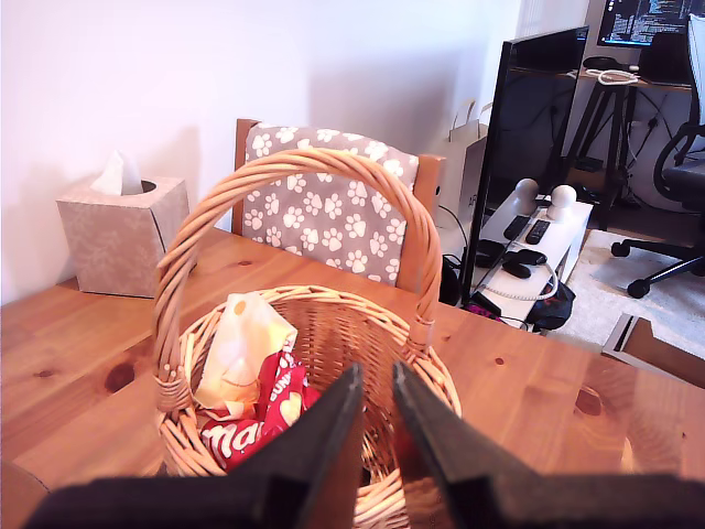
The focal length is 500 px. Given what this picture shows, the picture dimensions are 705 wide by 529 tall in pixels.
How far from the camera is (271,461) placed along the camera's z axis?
0.08 m

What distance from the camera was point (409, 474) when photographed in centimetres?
10.5

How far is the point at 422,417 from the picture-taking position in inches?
3.89

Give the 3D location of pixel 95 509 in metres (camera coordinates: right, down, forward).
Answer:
(-0.029, 0.026, 0.054)

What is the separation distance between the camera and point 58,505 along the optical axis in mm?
56

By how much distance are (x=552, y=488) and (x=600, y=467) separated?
1.597ft

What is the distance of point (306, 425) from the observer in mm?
96

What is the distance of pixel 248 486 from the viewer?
58 millimetres

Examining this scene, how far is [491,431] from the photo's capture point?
0.51m

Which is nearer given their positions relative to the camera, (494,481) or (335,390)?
(494,481)

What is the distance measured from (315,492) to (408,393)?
0.04 metres

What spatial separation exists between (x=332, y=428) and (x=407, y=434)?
0.059ft

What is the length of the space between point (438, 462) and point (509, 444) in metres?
0.45

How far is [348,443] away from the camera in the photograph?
105mm

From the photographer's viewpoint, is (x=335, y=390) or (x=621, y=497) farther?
(x=335, y=390)

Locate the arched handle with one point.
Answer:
(291,162)

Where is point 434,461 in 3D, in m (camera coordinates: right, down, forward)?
(0.012, 0.032, 0.084)

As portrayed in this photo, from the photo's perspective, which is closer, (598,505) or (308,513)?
(598,505)
